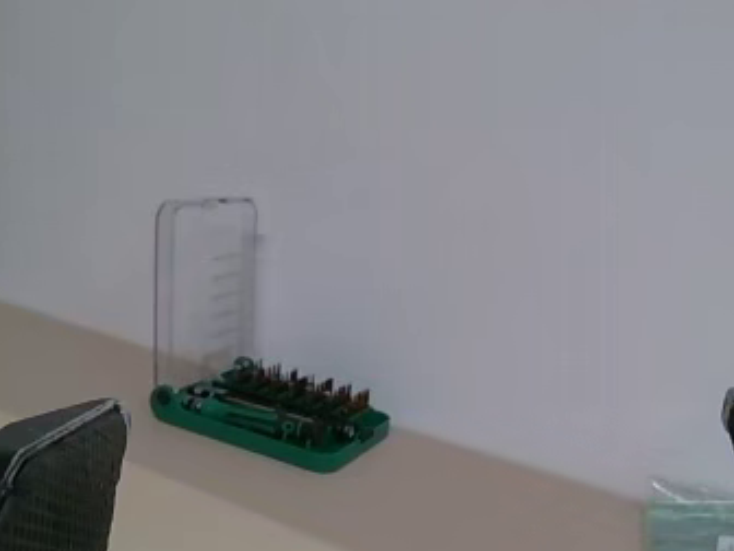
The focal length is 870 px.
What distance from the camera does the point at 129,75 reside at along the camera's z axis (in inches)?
29.80

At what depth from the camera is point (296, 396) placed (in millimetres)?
635

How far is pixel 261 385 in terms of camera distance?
0.65 m

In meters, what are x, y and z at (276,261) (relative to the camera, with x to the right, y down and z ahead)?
(-0.074, -0.010, 0.706)

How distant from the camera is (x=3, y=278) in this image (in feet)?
2.77

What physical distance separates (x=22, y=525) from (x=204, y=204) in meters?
0.59

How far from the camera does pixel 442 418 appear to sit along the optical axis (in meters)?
0.65

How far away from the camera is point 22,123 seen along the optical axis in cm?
81.1

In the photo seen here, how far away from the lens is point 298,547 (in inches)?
17.85

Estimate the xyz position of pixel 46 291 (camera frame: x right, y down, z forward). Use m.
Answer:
(-0.306, 0.016, 0.821)

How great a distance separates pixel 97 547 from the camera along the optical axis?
8.8 cm

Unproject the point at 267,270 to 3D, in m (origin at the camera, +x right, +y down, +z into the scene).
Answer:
(-0.081, -0.003, 0.710)

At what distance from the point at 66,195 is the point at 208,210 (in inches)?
8.32

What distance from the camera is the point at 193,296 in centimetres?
66.4
